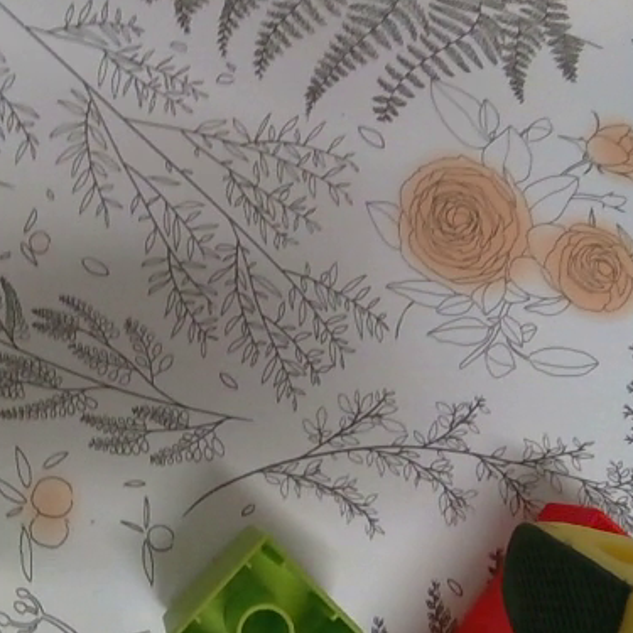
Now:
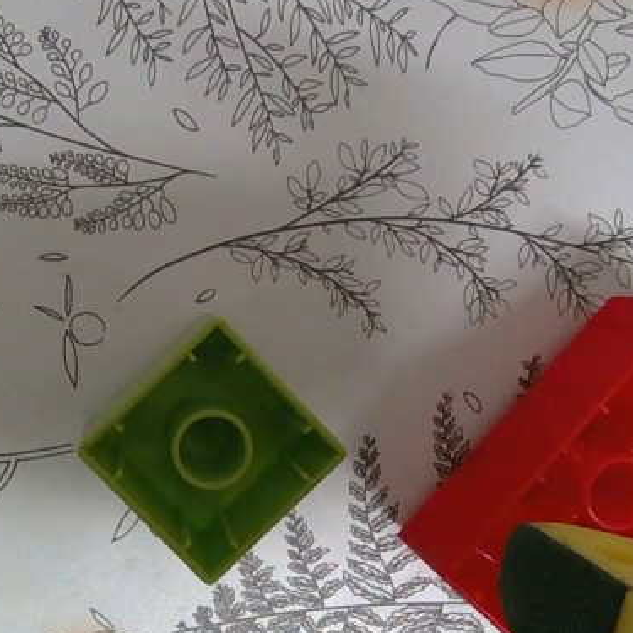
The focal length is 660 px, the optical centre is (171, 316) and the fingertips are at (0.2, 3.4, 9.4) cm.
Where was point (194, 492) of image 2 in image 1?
out of view
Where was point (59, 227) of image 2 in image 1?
[139, 461]
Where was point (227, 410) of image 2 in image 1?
[274, 603]
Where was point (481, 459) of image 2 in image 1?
out of view
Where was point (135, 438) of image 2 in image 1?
[206, 627]
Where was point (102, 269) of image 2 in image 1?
[171, 492]
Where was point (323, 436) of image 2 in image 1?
[345, 622]
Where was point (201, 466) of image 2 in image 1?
out of view
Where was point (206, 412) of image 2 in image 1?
[260, 606]
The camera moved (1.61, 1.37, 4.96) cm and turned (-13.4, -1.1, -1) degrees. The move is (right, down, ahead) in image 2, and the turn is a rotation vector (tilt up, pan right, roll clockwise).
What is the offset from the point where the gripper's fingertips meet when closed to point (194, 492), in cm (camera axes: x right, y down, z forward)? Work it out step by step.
In image 1: out of view, so can't triangulate
Depth: about 12.0 cm
Right of the camera = (x - centre x) * depth / focal length = (194 - 171) * 12.0 / 660 = 0.4 cm
Down from the camera = (y - centre y) * depth / focal length = (492 - 316) * 12.0 / 660 = 3.2 cm
From the fingertips = (right, down, depth) - fingertips = (0.4, 3.2, 12.0) - (0.2, 3.4, 9.4) = (0.2, -0.2, 2.6) cm
Between the fingers? no
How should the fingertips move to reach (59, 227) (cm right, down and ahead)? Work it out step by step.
In image 1: (139, 461)
Lens distortion: small
With the camera's turn undone = (139, 461) rotated by (13.4, 1.1, 1) degrees = (151, 304)
Parallax in x = 151 - 59 = 92 px
Pixels from centre = 151 - 171 = -20 px
Depth = (focal length * move right - pixels from centre * move ahead) / parallax = (660 * 1.61 - (-20) * 4.96) / 92 = (1062.6 - (-99.2)) / 92 = 1161.8 / 92 = 12.6 cm
Right of the camera = (x - centre x) * depth / focal length = (59 - 171) * 12.6 / 660 = -2.1 cm
Down from the camera = (y - centre y) * depth / focal length = (227 - 316) * 12.6 / 660 = -1.7 cm
From the fingertips = (right, down, depth) - fingertips = (-2.1, -1.7, 12.6) - (0.2, 3.4, 9.4) = (-2.3, -5.1, 3.2) cm
Between the fingers? no
